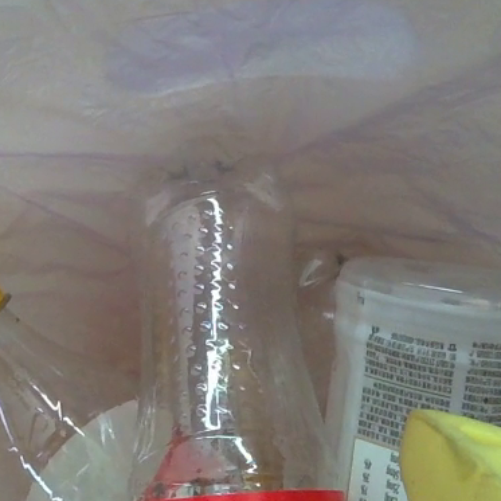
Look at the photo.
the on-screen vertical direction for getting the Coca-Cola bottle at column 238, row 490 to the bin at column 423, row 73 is up
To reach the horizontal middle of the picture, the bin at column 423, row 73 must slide left.
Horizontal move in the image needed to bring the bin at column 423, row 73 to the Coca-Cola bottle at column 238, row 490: left.
